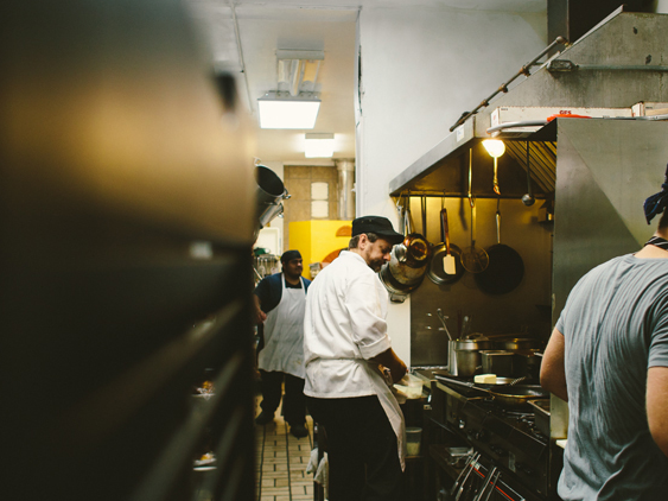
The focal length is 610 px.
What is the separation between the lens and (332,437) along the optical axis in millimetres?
2887

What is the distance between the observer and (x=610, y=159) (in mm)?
2165

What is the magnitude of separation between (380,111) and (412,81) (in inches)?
13.1

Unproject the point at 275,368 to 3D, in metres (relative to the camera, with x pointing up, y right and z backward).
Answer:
(-1.02, -0.50, -5.27)

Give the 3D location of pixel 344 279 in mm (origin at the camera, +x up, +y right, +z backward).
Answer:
(-138, 52, -2862)

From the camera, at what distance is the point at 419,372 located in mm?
4097

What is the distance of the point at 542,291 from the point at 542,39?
1.94m

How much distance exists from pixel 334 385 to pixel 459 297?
183 cm

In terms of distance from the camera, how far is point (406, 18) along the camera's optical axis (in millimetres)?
4593

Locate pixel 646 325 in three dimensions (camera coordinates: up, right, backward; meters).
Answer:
(-0.17, 0.69, -1.32)

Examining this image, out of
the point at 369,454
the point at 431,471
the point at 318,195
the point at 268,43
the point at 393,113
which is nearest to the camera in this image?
the point at 369,454

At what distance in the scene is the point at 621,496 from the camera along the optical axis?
138 cm

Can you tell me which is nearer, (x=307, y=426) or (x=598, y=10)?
(x=598, y=10)

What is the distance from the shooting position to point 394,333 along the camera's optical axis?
432cm

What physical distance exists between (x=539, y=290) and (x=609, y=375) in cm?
312

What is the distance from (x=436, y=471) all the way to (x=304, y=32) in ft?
12.0

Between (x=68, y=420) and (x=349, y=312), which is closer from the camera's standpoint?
(x=68, y=420)

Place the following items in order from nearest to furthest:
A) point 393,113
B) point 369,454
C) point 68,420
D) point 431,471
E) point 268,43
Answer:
point 68,420
point 369,454
point 431,471
point 393,113
point 268,43

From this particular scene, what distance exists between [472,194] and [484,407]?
190 centimetres

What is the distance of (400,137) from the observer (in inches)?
177

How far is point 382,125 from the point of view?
14.7 ft

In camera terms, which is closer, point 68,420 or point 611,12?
point 68,420

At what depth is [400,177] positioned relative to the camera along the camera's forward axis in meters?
3.98
